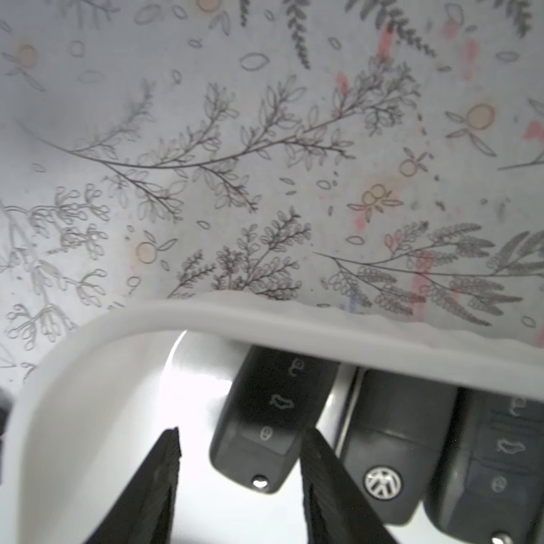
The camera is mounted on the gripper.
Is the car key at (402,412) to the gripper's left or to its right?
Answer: right
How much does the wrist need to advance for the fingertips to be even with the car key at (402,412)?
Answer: 0.015 metres
